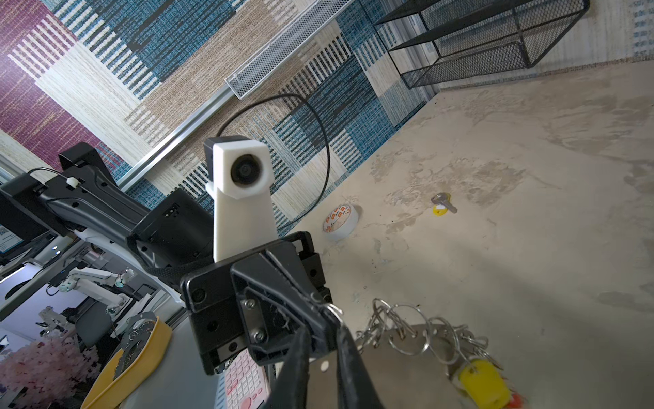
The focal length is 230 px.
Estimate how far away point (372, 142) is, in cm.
77.8
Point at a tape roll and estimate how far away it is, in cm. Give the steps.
Pixel: (339, 218)
Endpoints: (327, 235), (355, 207)
Span in the image = √((355 - 327)² + (235 - 207)²) = 40 px
Real span ≈ 8.5 cm
Depth = focal length · real span / span in the image = 230 · 8.5 / 40 = 48.9 cm
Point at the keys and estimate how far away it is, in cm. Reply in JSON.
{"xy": [441, 205], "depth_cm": 38.7}
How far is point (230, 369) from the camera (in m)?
0.408
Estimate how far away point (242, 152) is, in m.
0.143
